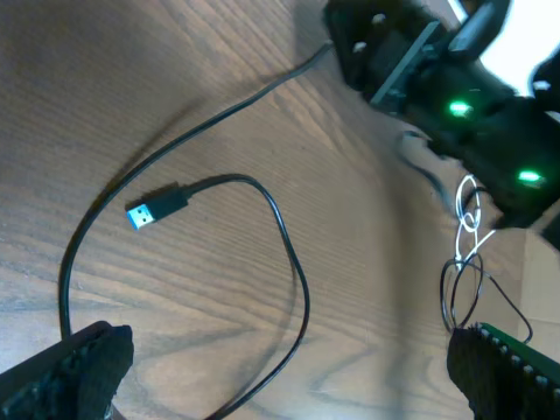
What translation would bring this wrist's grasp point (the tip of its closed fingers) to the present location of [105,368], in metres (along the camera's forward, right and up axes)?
(-0.004, -0.044, -0.004)

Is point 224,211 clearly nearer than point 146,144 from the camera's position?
No

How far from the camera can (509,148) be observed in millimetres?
211

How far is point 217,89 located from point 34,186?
13.9cm

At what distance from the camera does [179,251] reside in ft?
0.858

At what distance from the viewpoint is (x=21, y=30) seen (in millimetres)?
198

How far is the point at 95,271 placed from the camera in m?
0.224

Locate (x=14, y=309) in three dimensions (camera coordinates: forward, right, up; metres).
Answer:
(0.197, -0.136, -0.051)

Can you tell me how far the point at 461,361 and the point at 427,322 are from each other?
0.481 m

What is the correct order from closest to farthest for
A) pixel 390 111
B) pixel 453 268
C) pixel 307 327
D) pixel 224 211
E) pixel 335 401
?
1. pixel 390 111
2. pixel 224 211
3. pixel 307 327
4. pixel 335 401
5. pixel 453 268

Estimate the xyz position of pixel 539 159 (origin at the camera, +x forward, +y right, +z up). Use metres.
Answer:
(0.203, 0.143, 0.028)

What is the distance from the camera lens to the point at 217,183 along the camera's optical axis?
0.929 feet

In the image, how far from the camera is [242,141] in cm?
29.9

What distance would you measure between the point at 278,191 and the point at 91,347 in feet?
0.820

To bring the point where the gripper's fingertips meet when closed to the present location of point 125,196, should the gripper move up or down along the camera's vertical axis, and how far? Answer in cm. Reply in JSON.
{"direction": "up", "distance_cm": 4.2}

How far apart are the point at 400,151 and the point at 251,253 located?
26.7cm

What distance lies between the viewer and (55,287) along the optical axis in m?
0.210

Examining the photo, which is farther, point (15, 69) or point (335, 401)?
point (335, 401)

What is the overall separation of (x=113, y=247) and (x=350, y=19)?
0.215 meters

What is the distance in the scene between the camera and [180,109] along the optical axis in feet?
0.857

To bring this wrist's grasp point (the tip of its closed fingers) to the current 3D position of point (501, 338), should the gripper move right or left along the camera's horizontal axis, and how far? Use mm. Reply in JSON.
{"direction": "right", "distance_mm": 46}

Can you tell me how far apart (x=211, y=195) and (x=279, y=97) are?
11.0 cm

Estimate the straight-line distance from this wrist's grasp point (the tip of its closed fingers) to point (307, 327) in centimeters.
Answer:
27.0

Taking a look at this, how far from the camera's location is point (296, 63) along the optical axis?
34.1 cm

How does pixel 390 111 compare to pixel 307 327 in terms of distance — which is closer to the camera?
pixel 390 111

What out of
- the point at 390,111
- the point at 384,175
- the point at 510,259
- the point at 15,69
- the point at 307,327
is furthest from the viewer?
the point at 510,259

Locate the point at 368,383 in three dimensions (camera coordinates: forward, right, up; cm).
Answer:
(42.5, 10.0, -19.7)
